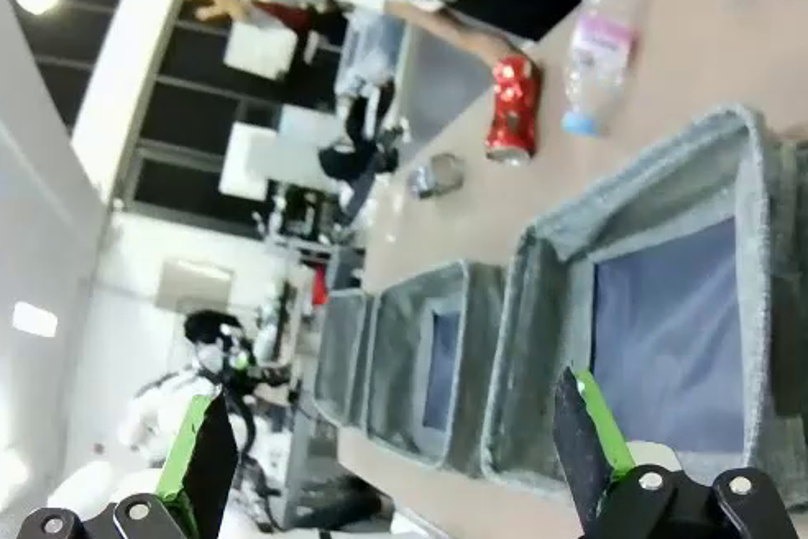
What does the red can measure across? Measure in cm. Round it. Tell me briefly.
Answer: Just about 5 cm.
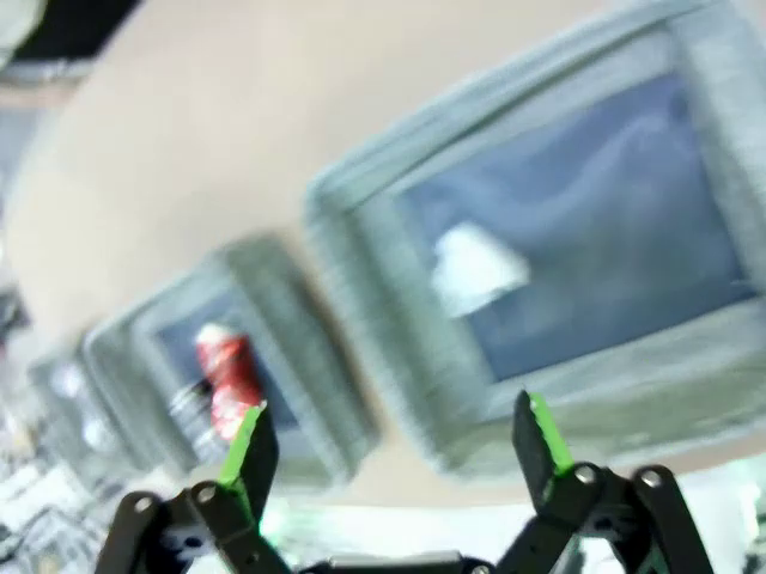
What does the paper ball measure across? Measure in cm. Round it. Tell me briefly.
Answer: Just about 6 cm.
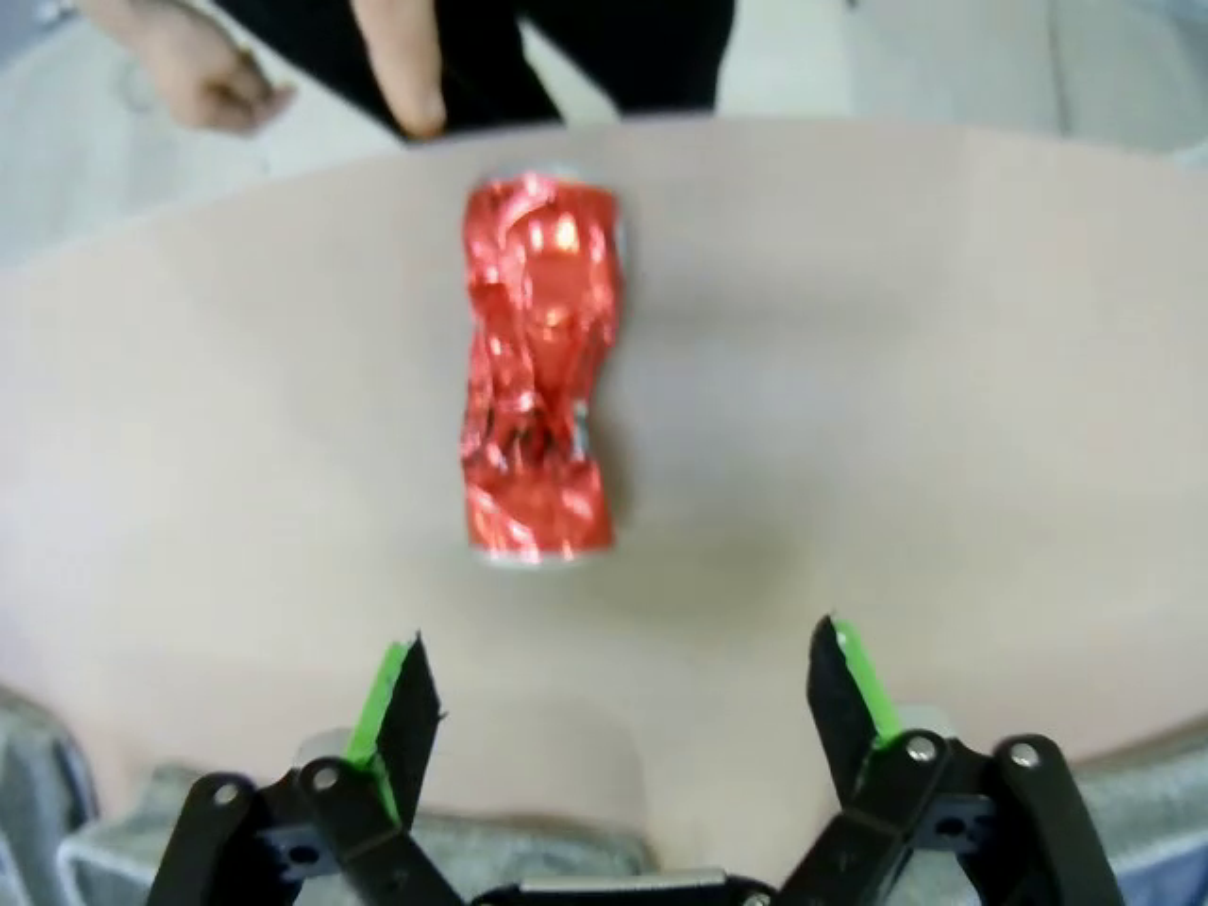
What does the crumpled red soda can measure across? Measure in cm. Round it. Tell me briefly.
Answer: Just about 4 cm.
